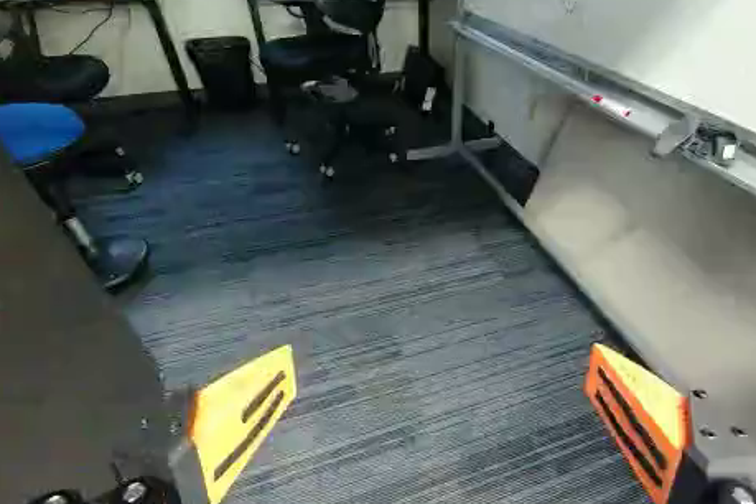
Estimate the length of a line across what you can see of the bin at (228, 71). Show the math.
True size ~ 31.9 cm
Endpoints: (199, 76), (251, 69)
Size in pixels = sqrt((251 - 199)**2 + (76 - 69)**2) = 52 px
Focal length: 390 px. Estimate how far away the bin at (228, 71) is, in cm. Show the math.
Depth = focal length * true size / size in pixels = 390 * 31.9 / 52 = 239.2 cm
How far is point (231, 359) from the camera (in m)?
1.17
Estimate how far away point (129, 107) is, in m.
2.61
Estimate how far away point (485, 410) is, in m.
1.07
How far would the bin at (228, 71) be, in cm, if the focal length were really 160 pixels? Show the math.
Depth = focal length * true size / size in pixels = 160 * 31.9 / 52 = 98.2 cm
